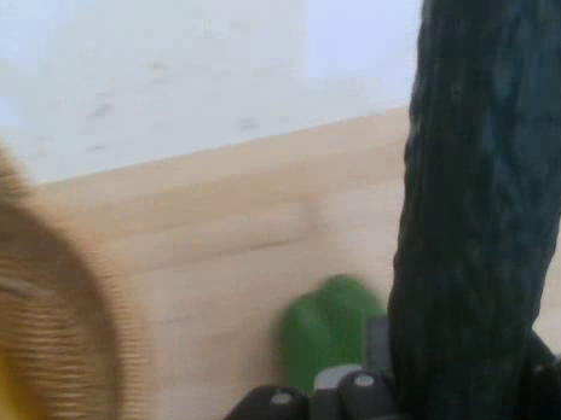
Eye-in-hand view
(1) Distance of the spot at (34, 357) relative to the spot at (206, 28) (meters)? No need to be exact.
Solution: Just about 0.23 meters.
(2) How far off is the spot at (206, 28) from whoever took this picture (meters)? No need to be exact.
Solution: Around 0.49 meters.
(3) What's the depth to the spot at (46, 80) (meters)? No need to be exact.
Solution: 0.49 meters from the camera.
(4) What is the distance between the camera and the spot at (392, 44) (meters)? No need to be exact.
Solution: The spot at (392, 44) sits about 0.47 meters away.
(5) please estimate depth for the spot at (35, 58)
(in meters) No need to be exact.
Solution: Close to 0.50 meters.
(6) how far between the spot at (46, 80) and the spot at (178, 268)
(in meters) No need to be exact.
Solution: ~0.16 meters
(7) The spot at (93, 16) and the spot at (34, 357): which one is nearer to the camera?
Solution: That's the spot at (34, 357).
